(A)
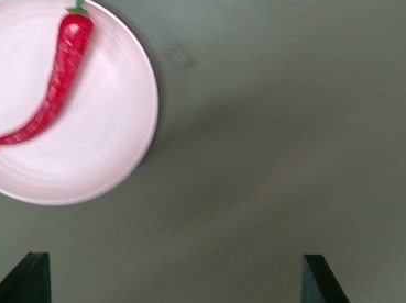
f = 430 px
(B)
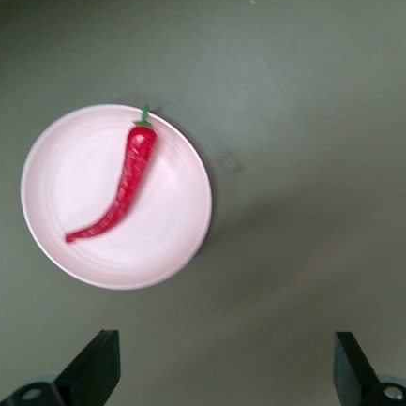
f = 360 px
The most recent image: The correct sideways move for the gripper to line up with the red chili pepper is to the left.
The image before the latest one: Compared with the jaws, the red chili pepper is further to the left in the image.
